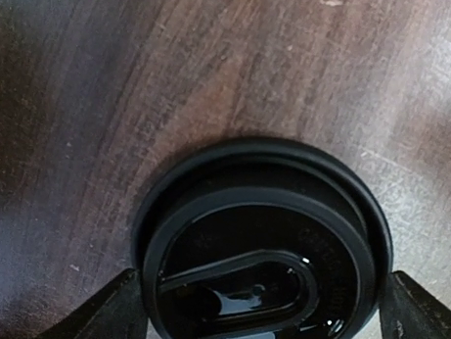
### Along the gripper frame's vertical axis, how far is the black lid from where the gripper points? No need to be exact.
Up 21mm

